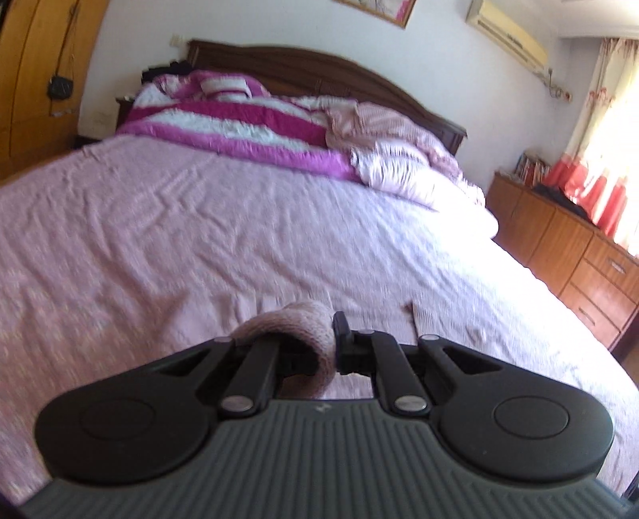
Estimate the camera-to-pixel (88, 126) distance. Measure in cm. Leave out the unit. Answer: 170.0
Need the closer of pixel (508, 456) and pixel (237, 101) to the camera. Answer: pixel (508, 456)
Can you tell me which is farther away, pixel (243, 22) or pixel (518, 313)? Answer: pixel (243, 22)
